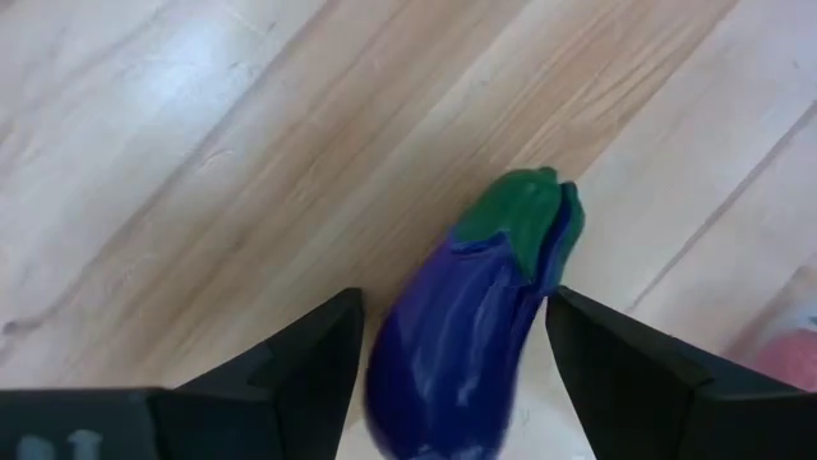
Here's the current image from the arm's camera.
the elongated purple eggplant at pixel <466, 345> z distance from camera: 0.09m
